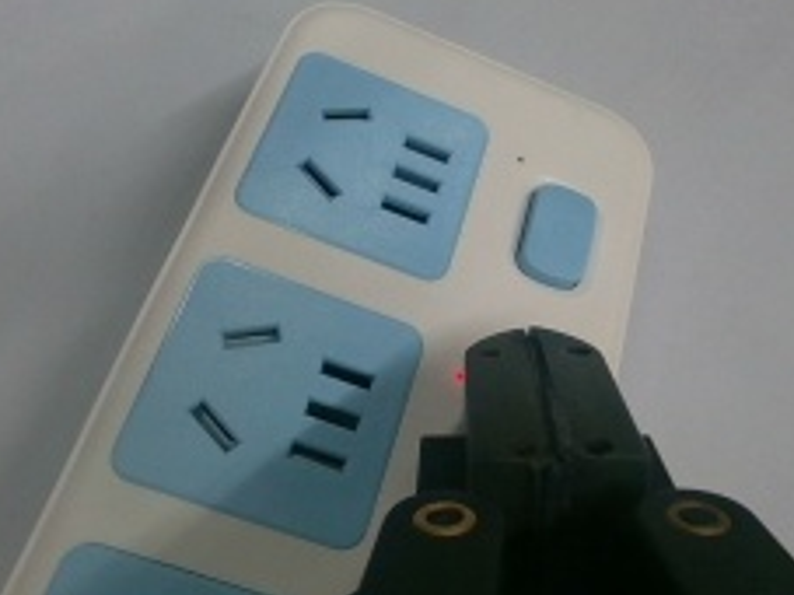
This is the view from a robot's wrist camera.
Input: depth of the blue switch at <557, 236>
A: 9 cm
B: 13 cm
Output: B
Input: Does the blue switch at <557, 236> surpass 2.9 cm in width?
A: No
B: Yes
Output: A
